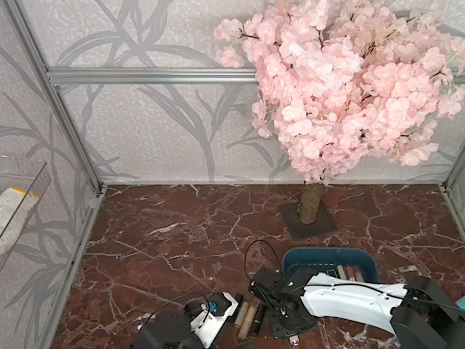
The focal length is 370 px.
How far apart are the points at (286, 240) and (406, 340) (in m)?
0.610
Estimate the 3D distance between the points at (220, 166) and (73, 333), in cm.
64.0
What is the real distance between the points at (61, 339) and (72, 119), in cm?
59.7
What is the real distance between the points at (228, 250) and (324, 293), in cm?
49.3
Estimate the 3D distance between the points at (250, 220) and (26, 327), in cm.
64.8
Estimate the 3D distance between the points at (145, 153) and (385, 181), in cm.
80.6
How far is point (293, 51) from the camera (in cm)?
56.2
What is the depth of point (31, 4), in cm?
83.9
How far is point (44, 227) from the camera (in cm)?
101.1
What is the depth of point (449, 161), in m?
1.207
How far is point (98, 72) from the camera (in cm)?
97.1
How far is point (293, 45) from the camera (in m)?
0.556
